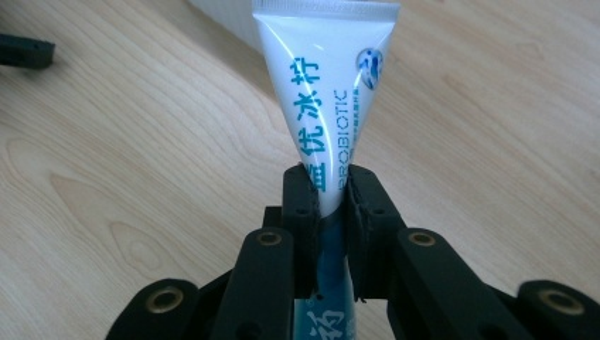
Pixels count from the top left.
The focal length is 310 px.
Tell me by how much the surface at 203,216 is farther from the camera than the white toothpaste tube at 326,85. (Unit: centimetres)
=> 12.0 cm
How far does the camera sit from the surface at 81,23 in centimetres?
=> 23.3 cm
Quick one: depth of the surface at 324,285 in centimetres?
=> 9.5 cm
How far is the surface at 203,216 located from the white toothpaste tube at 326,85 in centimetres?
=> 15.0 cm
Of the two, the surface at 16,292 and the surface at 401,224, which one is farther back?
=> The surface at 16,292
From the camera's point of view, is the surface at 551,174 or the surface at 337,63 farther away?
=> The surface at 551,174
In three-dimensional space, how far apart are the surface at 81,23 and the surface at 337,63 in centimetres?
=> 24.7 cm
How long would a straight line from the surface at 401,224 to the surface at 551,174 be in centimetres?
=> 19.5 cm
